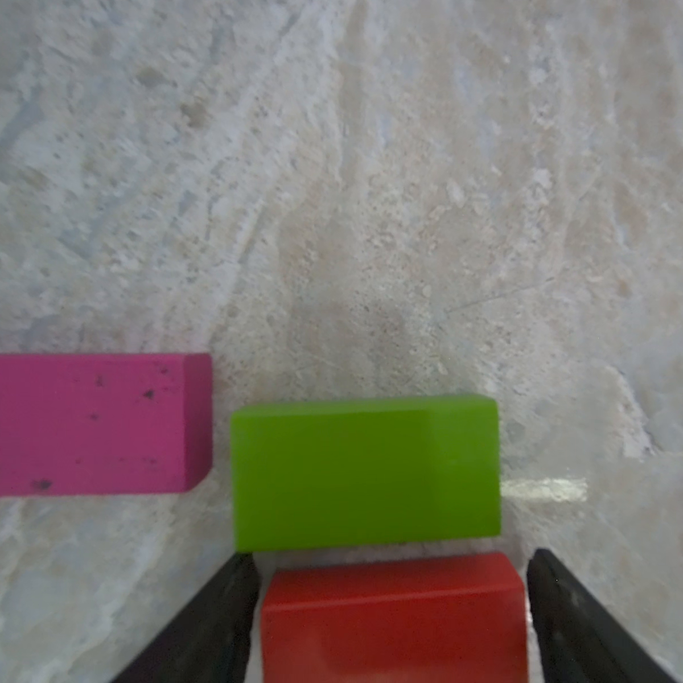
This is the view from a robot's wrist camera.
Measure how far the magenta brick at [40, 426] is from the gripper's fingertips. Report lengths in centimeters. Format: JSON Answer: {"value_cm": 8.4}
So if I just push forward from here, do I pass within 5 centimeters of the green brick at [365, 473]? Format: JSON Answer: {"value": true}
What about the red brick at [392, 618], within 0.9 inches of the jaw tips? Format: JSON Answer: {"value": true}
